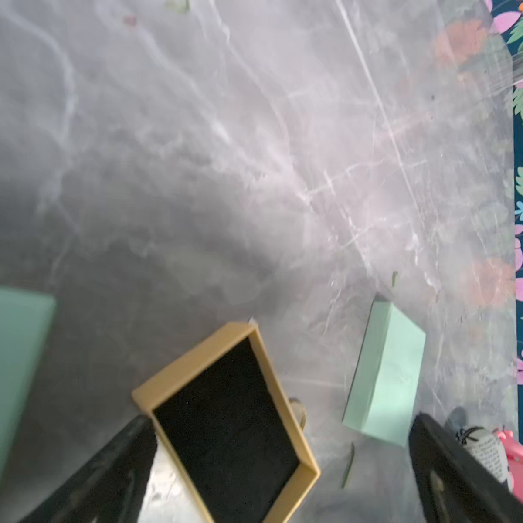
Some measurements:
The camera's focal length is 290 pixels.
<question>Measure the sideways offset of the tan box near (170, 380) from the jaws.</question>
<answer>left by 4.4 cm</answer>
<question>How far is it, along the gripper's heading, from the fingertips to the tan box?</question>
<answer>about 1.8 cm</answer>
